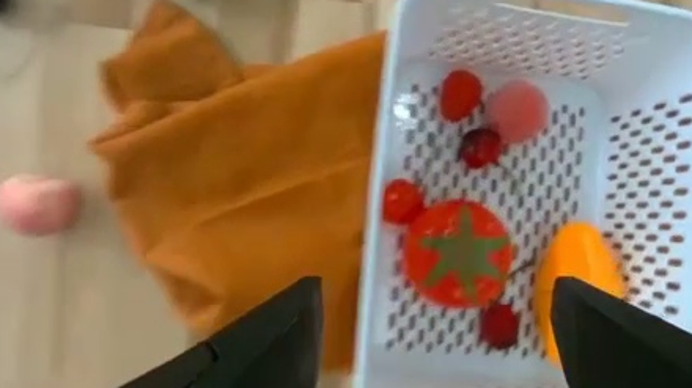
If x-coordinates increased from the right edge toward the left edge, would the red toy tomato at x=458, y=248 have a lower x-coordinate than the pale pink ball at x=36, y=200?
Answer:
yes
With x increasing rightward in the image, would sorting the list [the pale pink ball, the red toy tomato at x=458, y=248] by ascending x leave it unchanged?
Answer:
yes
